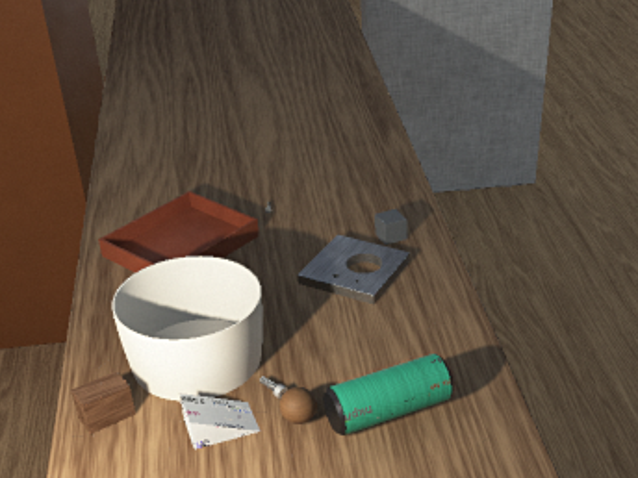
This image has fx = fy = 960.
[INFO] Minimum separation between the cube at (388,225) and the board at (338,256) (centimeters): 2 cm
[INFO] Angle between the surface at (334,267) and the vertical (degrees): 90 degrees
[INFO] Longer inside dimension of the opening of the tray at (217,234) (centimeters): 16 cm
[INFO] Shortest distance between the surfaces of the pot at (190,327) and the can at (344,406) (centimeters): 11 cm
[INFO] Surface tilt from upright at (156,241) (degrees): 90 degrees
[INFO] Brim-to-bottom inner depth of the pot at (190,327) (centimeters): 9 cm
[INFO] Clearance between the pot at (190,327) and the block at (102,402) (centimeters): 2 cm
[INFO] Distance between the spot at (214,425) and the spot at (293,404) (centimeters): 8 cm
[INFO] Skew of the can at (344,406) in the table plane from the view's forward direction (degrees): 69 degrees
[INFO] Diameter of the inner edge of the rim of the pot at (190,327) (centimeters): 16 cm
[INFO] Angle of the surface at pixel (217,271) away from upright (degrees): 2 degrees
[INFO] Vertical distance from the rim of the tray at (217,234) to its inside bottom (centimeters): 2 cm
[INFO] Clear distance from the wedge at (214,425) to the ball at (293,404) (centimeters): 3 cm
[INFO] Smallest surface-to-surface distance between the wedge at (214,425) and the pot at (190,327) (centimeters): 2 cm
